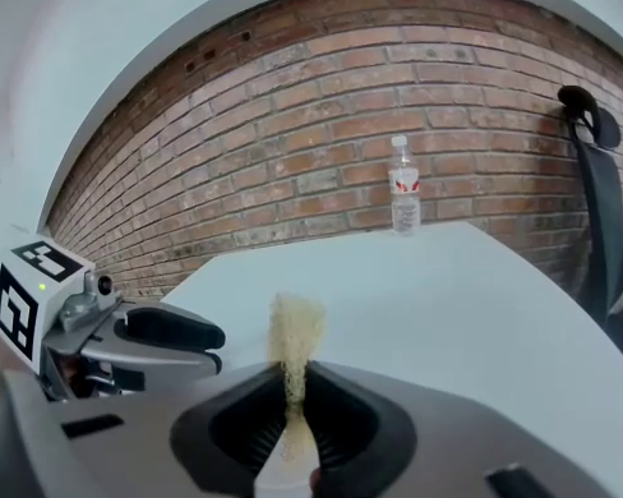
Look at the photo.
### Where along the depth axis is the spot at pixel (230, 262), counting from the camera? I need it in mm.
Close to 550 mm.

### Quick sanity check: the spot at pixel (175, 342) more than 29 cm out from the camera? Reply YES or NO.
NO

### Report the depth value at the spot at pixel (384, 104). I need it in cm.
The spot at pixel (384, 104) sits about 41.2 cm away.

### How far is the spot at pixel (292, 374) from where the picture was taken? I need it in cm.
About 9.0 cm.

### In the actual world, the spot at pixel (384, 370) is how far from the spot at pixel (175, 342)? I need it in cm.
Roughly 22.0 cm.

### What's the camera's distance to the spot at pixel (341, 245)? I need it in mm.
Approximately 492 mm.

